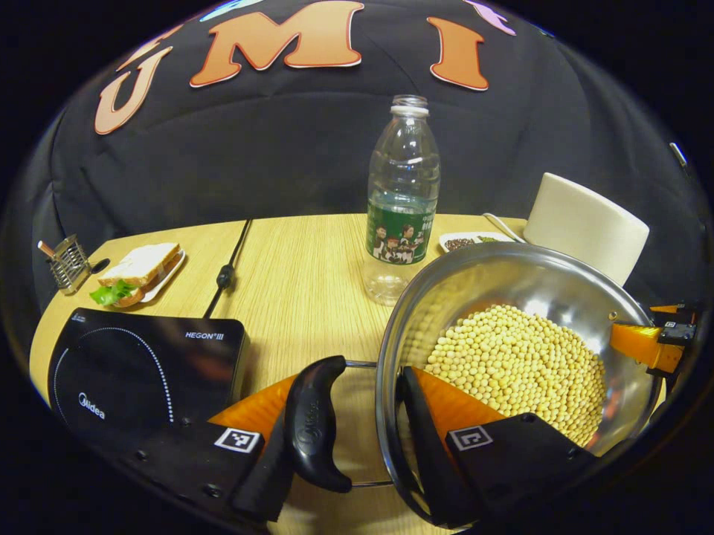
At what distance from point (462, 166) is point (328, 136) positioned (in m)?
0.309

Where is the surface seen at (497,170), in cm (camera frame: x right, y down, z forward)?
(35.8, -27.9, 47.1)

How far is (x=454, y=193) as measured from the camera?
1.651ft

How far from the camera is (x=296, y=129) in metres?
0.377

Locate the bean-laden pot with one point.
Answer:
(529, 282)

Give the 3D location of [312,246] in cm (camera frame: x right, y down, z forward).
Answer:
(-6.9, -3.7, 35.9)

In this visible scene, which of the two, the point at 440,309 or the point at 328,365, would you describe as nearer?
the point at 328,365

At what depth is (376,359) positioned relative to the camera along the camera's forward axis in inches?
7.99

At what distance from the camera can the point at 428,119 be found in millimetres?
384

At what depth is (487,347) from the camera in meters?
0.173

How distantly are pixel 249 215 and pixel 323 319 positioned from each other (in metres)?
0.378

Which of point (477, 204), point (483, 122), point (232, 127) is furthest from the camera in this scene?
point (477, 204)

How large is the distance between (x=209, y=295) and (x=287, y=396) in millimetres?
218

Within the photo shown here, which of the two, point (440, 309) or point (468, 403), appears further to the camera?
point (440, 309)

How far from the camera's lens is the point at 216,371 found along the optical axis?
0.123m

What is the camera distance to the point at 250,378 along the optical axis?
171mm

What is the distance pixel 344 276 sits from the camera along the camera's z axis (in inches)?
11.88

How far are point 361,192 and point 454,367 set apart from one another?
43.2 centimetres
